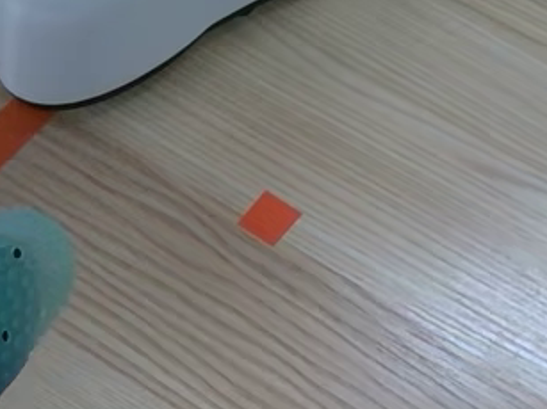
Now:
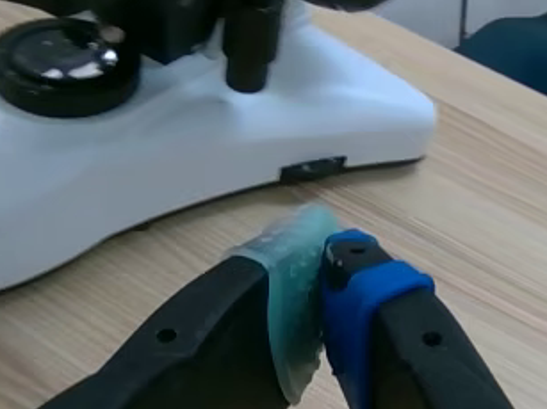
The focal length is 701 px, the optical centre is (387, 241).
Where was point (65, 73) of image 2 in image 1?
out of view
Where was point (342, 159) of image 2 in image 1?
out of view
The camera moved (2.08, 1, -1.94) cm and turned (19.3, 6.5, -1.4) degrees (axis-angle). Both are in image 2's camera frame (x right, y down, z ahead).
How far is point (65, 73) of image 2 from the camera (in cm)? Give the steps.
In image 1: out of view, so can't triangulate
Depth by eye ≈ 29.5 cm
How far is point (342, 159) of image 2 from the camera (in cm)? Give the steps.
In image 1: out of view, so can't triangulate
Depth by eye ≈ 40.4 cm
